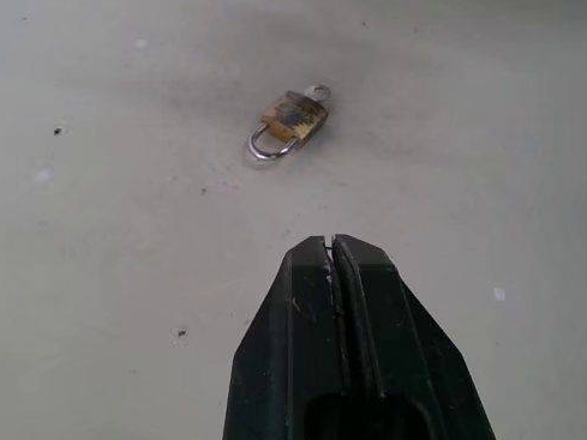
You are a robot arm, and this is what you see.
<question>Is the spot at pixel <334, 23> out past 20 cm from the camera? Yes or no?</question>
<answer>Yes.</answer>
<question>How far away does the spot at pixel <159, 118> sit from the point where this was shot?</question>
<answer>21.6 cm.</answer>
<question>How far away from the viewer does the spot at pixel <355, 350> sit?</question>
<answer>6.6 cm.</answer>
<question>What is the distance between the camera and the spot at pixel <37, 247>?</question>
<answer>17.4 cm.</answer>
